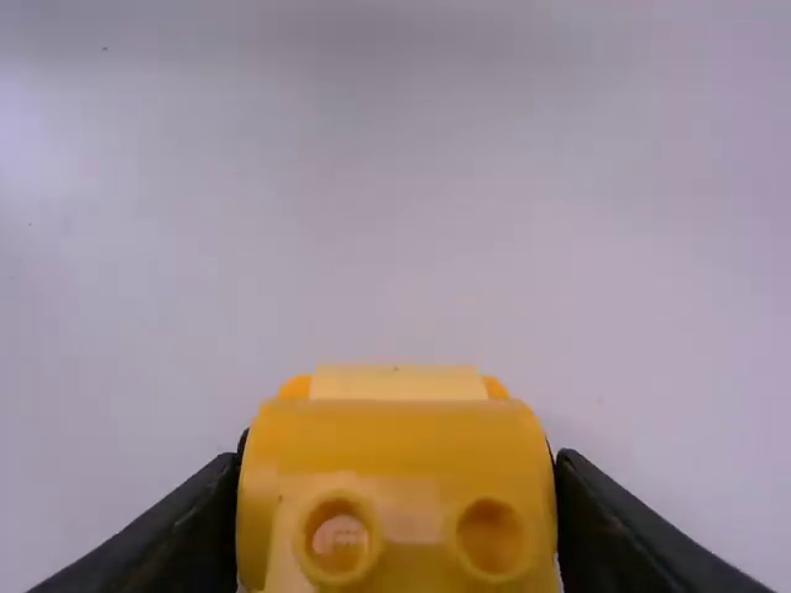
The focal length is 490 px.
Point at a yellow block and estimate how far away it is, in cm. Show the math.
Location: (391, 478)
Opposite edges: (240, 479), (551, 479)
Apparent span = 551 − 240 = 311 px
Actual span ≈ 5.0 cm
Depth = focal length × actual span ÷ apparent span = 490 × 5.0 ÷ 311 = 7.9 cm
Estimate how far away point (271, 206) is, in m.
0.165
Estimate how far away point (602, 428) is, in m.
0.125
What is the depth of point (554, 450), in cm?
12.1
